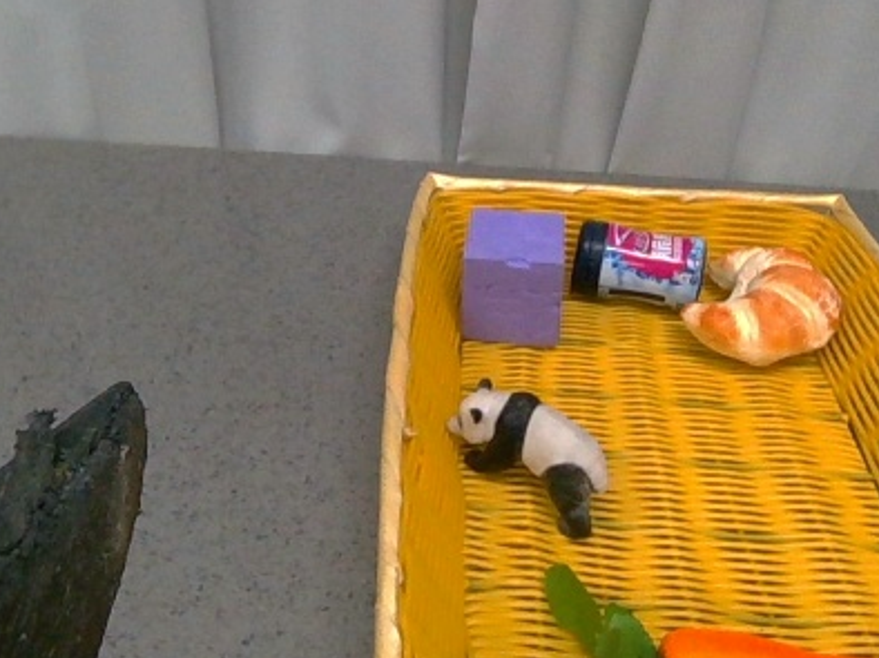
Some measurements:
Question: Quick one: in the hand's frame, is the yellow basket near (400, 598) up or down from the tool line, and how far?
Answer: Down 0.197 meters.

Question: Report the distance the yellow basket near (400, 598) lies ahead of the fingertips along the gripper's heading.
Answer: Approx. 0.133 meters.

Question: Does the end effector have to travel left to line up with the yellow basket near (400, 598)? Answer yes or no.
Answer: Yes.

